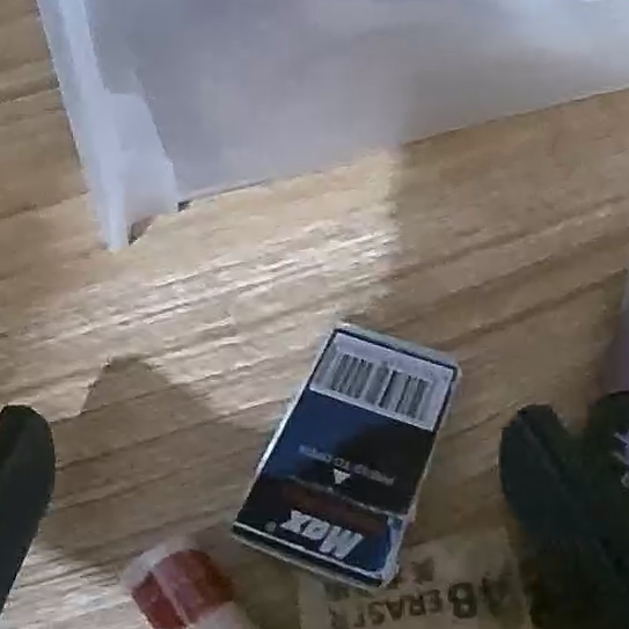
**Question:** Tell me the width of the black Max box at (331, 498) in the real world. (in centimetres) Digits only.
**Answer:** 3

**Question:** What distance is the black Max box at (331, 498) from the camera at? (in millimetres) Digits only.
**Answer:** 112

